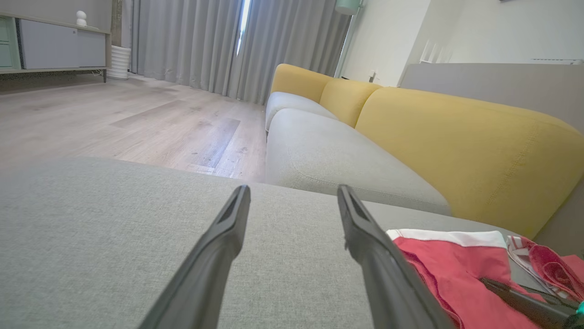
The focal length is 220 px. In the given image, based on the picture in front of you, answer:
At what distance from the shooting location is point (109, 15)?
2.320 meters

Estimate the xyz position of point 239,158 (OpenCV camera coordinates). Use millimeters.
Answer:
(-331, -102, 1413)

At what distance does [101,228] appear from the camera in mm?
220

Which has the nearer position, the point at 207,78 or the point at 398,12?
the point at 398,12

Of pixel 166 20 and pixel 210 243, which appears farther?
pixel 166 20

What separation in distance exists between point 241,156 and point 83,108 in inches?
45.68

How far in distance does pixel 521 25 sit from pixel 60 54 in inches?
122.91

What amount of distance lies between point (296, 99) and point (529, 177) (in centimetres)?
178.6

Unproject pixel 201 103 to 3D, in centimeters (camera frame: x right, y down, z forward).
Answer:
(-103.1, -82.0, 255.0)

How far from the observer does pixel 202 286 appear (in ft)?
0.196

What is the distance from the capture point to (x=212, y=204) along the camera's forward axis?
30.5 centimetres

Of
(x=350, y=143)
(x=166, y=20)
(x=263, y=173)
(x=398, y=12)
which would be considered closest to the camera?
(x=350, y=143)

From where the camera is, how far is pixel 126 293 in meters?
0.169

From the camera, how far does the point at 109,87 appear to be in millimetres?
2128

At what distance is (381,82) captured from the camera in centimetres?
202.1

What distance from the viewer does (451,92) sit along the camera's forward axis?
1.257m

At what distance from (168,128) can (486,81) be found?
1.907 meters

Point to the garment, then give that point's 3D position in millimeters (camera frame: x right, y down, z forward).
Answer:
(437, 260), at (163, 96, 244)
